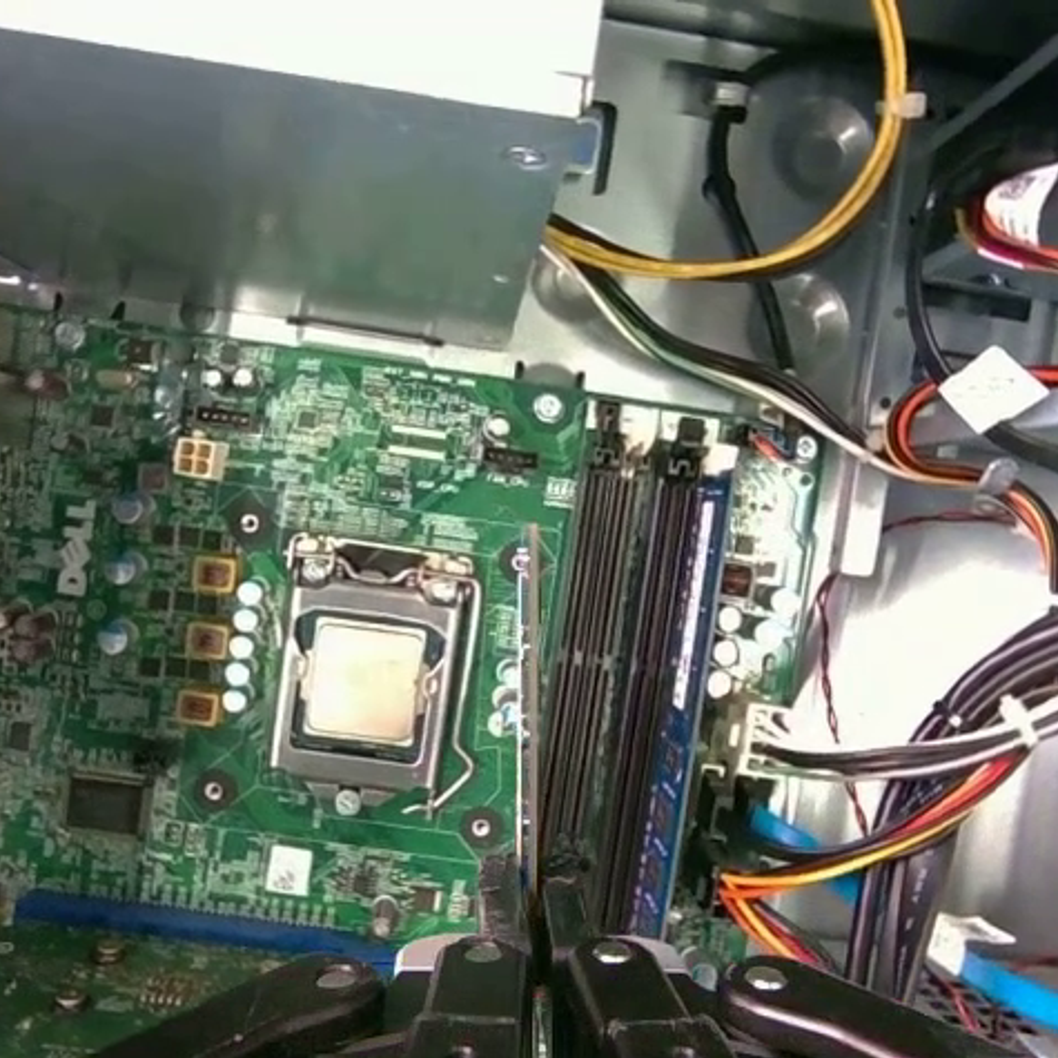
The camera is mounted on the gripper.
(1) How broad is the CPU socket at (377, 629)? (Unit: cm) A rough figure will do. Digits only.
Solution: 5
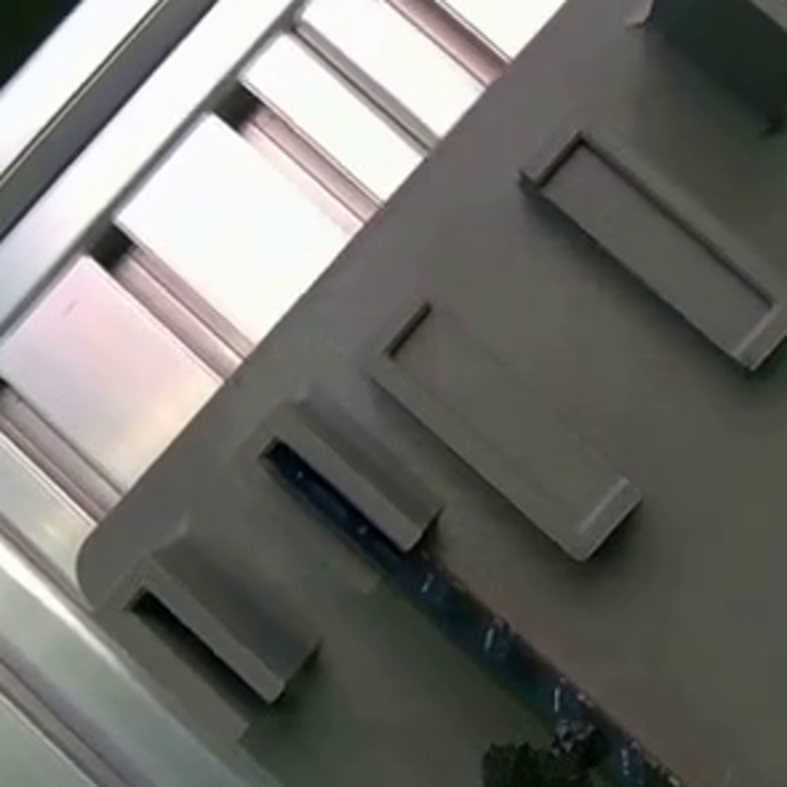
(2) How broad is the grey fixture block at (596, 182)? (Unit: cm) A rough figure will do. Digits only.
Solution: 2
